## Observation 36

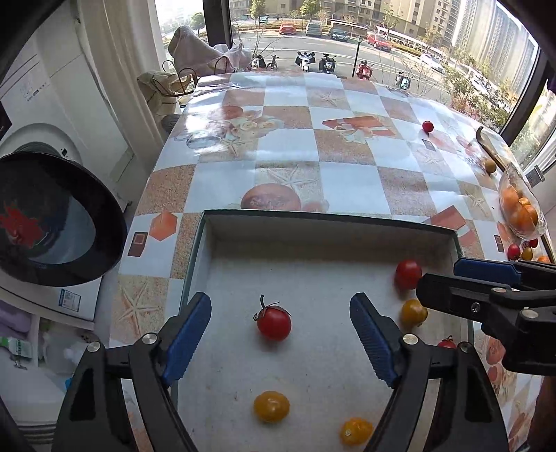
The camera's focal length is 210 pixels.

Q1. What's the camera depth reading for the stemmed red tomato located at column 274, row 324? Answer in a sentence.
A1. The stemmed red tomato located at column 274, row 324 has a depth from the camera of 0.127 meters.

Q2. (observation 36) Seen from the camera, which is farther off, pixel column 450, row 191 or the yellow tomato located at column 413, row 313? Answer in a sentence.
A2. Of pixel column 450, row 191 and the yellow tomato located at column 413, row 313, the camera is farther from pixel column 450, row 191.

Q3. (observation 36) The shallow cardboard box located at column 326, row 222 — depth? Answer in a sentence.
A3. The camera is separated from the shallow cardboard box located at column 326, row 222 by 0.151 meters.

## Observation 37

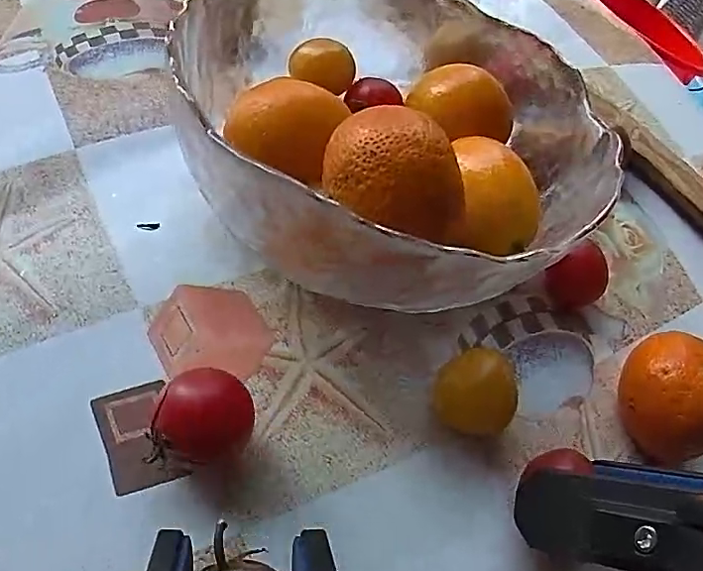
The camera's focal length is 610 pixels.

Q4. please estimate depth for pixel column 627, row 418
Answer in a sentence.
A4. The camera is separated from pixel column 627, row 418 by 0.168 meters.

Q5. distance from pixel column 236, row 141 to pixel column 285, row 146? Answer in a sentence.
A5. The 3D distance between pixel column 236, row 141 and pixel column 285, row 146 comes to 0.013 meters.

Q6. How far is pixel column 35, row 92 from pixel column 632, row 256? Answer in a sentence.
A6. Pixel column 632, row 256 lies at a distance from pixel column 35, row 92 of about 0.224 meters.

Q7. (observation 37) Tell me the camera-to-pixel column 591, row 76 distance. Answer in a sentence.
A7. The distance from the camera to pixel column 591, row 76 is 0.284 meters.

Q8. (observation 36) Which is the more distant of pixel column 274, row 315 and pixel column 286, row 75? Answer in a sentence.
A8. Between pixel column 274, row 315 and pixel column 286, row 75, the more distant from the lens is pixel column 286, row 75.

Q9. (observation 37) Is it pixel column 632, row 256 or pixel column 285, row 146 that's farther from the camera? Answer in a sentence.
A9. Comparing how far pixel column 632, row 256 and pixel column 285, row 146 are from the camera, the farther is pixel column 632, row 256.

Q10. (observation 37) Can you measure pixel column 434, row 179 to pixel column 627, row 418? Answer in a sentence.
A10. Measured point to point, pixel column 434, row 179 and pixel column 627, row 418 are 0.098 meters apart.

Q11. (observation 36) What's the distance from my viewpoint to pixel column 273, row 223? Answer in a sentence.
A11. Pixel column 273, row 223 has a depth from the camera of 0.153 meters.

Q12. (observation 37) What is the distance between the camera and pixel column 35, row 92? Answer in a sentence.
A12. The camera is separated from pixel column 35, row 92 by 0.187 meters.

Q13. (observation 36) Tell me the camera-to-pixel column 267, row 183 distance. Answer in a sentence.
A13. In camera coordinates, pixel column 267, row 183 has a depth of 0.202 meters.

